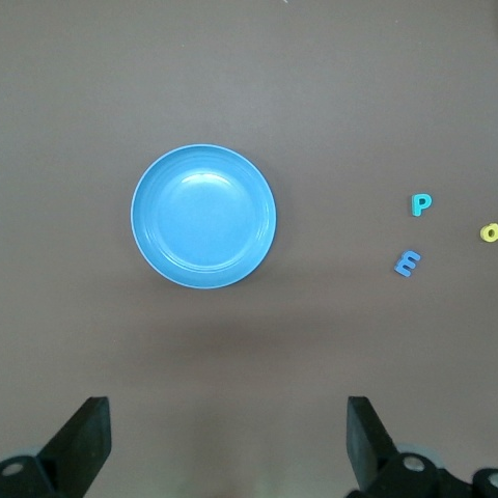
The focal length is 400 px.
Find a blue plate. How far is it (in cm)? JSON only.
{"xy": [203, 217], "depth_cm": 56.8}
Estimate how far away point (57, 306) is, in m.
0.591
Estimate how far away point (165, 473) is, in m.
0.645
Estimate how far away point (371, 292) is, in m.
0.600
